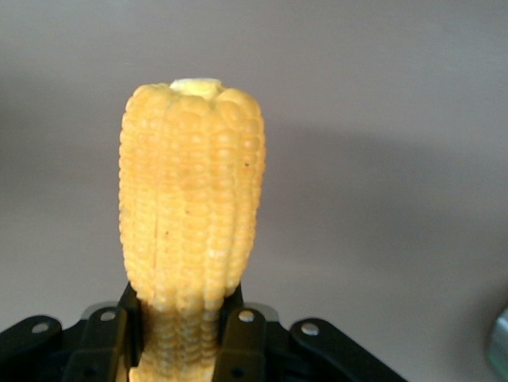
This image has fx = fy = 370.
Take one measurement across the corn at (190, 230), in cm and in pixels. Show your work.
Physical size ≈ 4.5 cm
Opposite edges: (120, 230), (254, 230)
Size in the image = 254 - 120 = 134 px
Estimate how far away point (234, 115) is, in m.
0.112
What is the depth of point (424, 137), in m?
0.447
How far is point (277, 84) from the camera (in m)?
0.445
